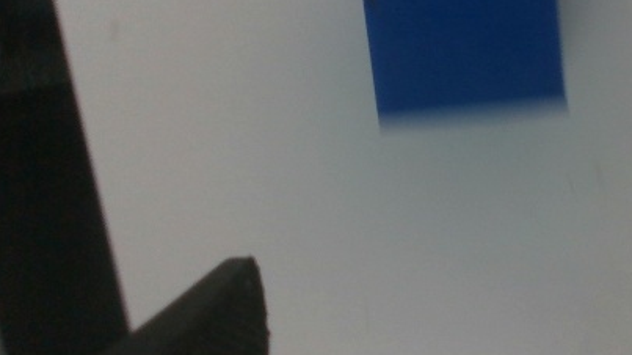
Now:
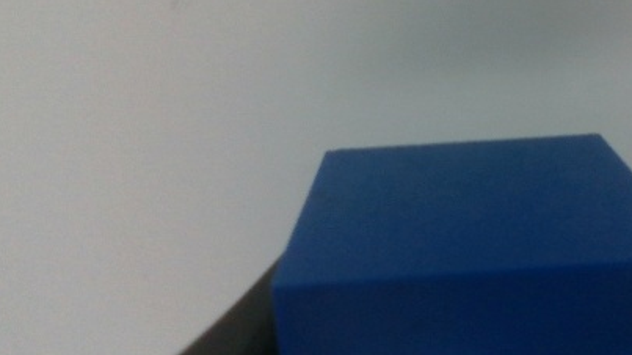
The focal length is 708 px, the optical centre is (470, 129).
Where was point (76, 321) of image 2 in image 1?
[194, 161]
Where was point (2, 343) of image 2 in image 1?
[125, 173]
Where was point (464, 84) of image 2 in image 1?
out of view
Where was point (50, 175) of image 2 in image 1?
[206, 30]
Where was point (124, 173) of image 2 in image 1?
[266, 36]
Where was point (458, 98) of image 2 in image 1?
hidden
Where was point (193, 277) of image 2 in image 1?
[301, 134]
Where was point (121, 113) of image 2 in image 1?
out of view
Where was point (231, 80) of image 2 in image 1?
out of view
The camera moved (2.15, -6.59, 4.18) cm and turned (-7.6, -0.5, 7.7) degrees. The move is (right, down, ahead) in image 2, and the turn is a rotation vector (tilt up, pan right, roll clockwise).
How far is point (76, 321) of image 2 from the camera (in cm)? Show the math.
In image 1: (194, 161)
Lens distortion: small
Without the rotation = (194, 161) rotated by (7.6, 0.5, -7.7) degrees = (202, 103)
Parallax in y = 103 - 321 = -218 px
Pixels from centre = 103 - 129 = -26 px
Depth = (focal length × move down - pixels from centre × move ahead) / parallax = (708 × (-6.59) - (-26) × 4.18) / (-218) = (-4665.72 - (-108.68)) / (-218) = -4557.04 / (-218) = 20.9 cm
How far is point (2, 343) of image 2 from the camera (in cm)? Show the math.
In image 1: (125, 173)
Lens distortion: small
Without the rotation = (125, 173) rotated by (7.6, 0.5, -7.7) degrees = (137, 124)
Parallax in y = 124 - 343 = -219 px
Pixels from centre = 124 - 129 = -5 px
Depth = (focal length × move down - pixels from centre × move ahead) / parallax = (708 × (-6.59) - (-5) × 4.18) / (-219) = (-4665.72 - (-20.9)) / (-219) = -4644.82 / (-219) = 21.2 cm
